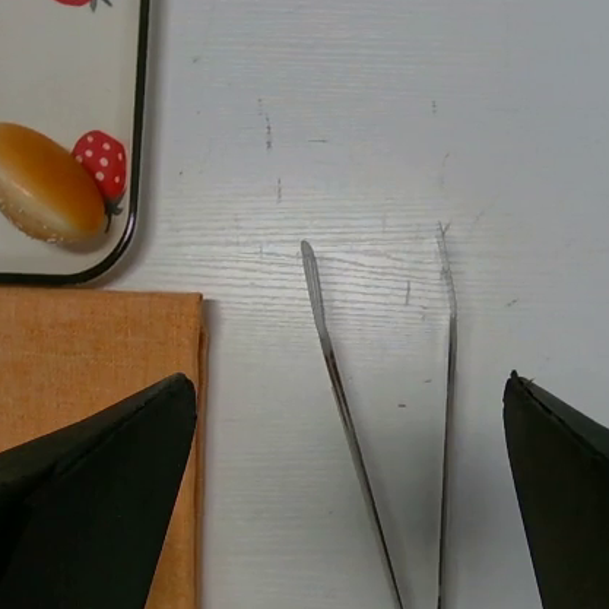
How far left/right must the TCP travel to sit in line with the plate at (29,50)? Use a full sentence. To line the gripper up with the plate, it needs to move 21.7 cm left.
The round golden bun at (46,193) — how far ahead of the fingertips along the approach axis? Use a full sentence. The round golden bun at (46,193) lies ahead of the gripper tips, along the gripper axis, by 17.2 cm.
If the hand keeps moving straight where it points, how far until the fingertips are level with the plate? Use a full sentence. In the pointing direction, the distance still to close between the jaws and the plate is 28.5 cm.
